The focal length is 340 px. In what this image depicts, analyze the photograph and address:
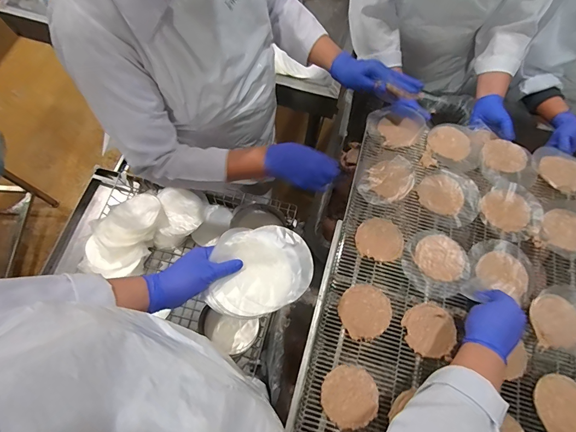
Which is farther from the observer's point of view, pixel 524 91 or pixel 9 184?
pixel 9 184

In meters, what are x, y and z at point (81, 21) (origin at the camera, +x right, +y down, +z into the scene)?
(-0.278, -0.261, 0.463)

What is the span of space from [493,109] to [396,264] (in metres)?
0.48

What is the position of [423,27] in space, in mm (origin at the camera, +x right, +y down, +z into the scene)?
(341, -476, 871)

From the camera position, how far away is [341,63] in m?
0.73

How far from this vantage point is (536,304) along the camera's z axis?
612mm

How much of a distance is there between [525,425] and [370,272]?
0.33 metres

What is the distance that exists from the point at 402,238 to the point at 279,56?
72.3 centimetres

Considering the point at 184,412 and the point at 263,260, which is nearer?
the point at 184,412

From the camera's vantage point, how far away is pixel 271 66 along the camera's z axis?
2.561 ft

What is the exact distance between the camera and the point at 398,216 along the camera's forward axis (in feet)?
2.24

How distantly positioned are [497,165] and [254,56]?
21.85 inches

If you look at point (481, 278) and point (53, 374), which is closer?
point (53, 374)

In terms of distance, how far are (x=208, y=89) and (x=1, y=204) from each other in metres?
1.68

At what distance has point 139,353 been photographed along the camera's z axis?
219 millimetres

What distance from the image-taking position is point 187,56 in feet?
1.86

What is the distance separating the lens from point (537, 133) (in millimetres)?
920

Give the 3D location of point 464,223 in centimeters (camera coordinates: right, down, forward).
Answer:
(34.6, 1.6, 67.7)

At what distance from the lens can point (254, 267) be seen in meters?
0.53

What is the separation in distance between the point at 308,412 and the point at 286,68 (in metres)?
0.93

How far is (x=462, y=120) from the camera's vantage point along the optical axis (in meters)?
1.00

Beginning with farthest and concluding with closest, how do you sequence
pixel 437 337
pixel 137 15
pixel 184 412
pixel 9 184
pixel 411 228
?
pixel 9 184, pixel 411 228, pixel 437 337, pixel 137 15, pixel 184 412

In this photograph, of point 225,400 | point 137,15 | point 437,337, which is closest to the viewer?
point 225,400
